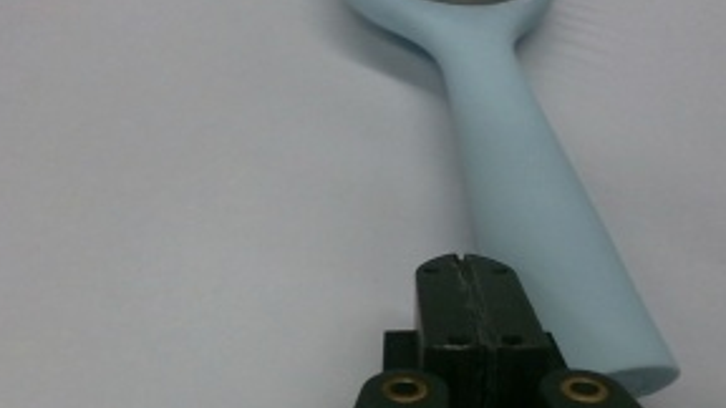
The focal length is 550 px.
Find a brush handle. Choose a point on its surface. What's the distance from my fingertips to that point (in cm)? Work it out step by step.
Where the fingertips would meet: pixel (455, 298), depth ≈ 11.2 cm
Brush handle: pixel (538, 225), depth ≈ 9.7 cm
Ahead = object depth - fingertip depth = 9.7 - 11.2 = -1.5 cm
Right of the fingertips ≈ 1.4 cm
Down from the fingertips ≈ -1.4 cm
Total distance = sqrt(ahead^2 + right^2 + down^2) = sqrt((-1.5)^2 + 1.4^2 + (-1.4)^2) = 2.5 cm
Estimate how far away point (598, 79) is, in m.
0.168
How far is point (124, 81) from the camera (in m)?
0.159
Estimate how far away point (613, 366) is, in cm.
8.5
